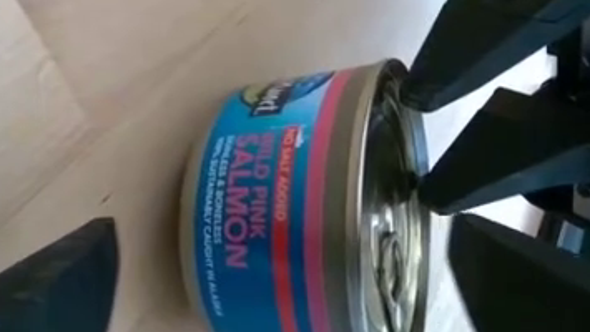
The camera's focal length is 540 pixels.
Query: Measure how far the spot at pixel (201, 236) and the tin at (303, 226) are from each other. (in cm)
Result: 2.6 centimeters
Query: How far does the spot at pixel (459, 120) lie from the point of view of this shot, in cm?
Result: 35.8 centimeters
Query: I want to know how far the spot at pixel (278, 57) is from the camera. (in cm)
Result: 18.0 centimeters
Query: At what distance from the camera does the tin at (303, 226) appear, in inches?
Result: 4.6 inches
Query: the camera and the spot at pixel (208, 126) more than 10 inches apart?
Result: no
